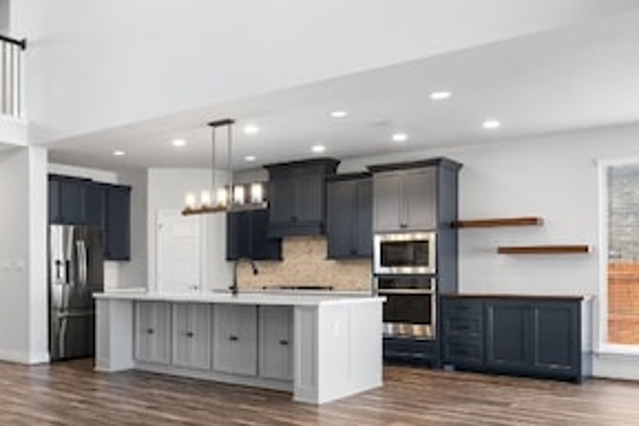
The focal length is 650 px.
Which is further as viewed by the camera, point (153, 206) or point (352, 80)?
point (153, 206)

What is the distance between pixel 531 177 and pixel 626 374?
2.45m

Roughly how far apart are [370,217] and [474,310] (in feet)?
5.86

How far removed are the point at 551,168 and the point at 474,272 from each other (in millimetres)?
1505

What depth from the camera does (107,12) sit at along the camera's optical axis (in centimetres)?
715

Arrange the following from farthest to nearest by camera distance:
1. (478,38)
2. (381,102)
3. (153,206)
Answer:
(153,206)
(381,102)
(478,38)

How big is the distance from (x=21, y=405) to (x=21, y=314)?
110 inches

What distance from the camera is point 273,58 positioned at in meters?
5.83

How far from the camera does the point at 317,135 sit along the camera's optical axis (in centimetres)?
796

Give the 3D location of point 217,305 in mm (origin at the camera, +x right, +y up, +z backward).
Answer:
(-1078, -974, -6653)

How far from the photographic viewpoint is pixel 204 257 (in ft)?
33.4

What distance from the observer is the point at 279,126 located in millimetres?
7391

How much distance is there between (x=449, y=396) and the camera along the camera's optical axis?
6.36 meters

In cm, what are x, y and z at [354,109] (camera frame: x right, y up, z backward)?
(29, 101, -670)

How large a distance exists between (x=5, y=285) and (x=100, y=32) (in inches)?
135

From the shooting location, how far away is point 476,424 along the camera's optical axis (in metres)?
5.20

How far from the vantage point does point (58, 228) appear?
7.92m

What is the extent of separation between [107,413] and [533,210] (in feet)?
18.9

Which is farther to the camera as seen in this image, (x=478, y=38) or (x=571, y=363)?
(x=571, y=363)

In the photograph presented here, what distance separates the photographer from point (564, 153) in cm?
844

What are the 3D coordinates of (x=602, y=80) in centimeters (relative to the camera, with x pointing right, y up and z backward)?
(227, 108, -616)

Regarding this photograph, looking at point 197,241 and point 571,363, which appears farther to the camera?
point 197,241

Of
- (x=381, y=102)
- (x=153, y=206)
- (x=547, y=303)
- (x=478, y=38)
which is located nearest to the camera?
(x=478, y=38)
